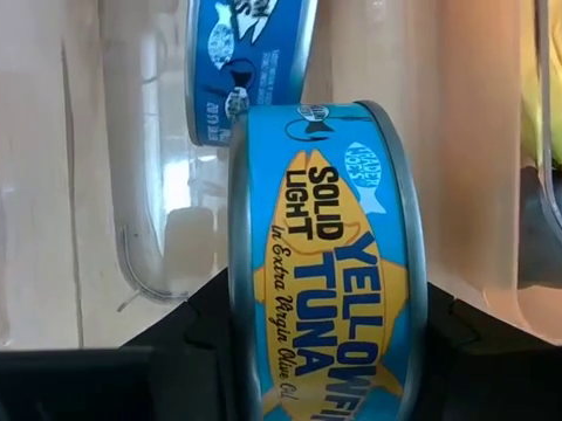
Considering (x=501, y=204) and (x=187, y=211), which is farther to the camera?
(x=187, y=211)

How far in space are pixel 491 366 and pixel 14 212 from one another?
0.208m

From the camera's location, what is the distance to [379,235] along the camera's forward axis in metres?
0.070

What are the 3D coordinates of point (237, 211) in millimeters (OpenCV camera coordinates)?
(-8, 0, 72)

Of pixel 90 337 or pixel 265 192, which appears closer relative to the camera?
pixel 265 192

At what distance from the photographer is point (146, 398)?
0.118 feet

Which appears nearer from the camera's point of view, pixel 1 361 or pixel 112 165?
pixel 1 361

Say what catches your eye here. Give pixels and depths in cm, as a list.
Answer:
- tuna can (326, 257): 6.9 cm

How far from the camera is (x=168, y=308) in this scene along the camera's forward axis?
0.190 metres

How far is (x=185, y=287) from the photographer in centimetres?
19.0

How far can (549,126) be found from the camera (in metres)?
0.148

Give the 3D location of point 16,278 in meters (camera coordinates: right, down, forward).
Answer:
(-0.130, 0.034, 0.186)

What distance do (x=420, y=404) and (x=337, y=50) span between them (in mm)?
164

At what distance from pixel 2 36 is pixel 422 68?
204 millimetres

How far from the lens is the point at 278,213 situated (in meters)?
0.070

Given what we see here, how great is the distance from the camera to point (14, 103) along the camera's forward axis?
0.182 m

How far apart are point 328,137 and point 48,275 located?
6.75 inches

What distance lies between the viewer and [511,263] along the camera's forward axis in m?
0.136
